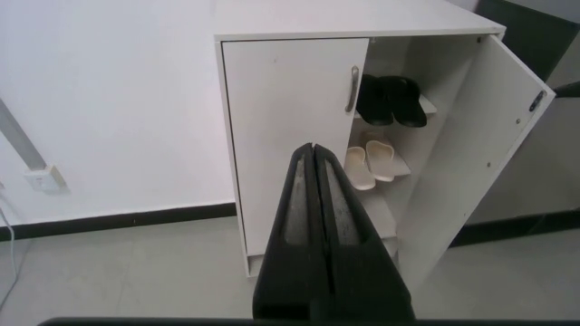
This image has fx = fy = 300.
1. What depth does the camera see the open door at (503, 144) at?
60.3 centimeters
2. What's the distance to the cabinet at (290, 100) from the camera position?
59.3 centimeters
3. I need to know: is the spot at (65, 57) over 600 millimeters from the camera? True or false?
True
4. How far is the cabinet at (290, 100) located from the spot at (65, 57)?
62.2 centimeters
